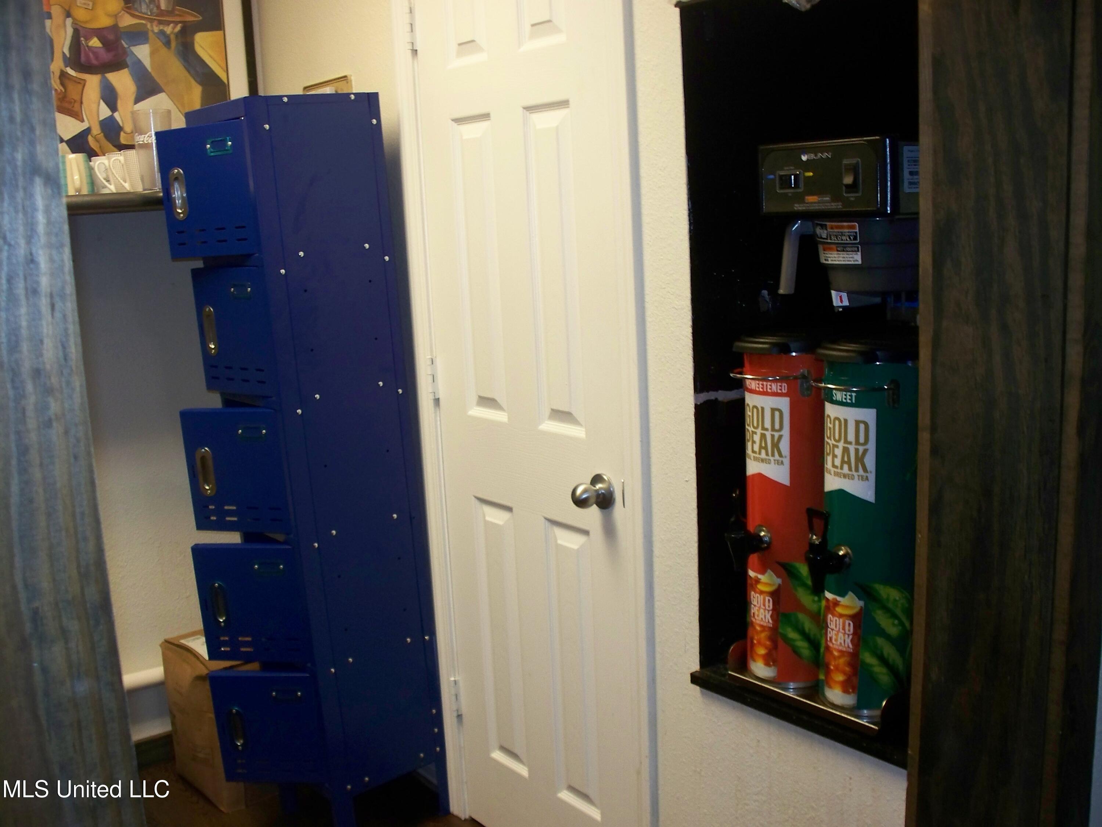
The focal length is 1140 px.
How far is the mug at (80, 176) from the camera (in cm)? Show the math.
Edges: (77, 153), (80, 194)
True size ≈ 9.3 cm
Size in pixels = √((80 - 77)² + (194 - 153)²) = 41 px
Depth = focal length · true size / size in pixels = 1140 · 9.3 / 41 = 258.6 cm
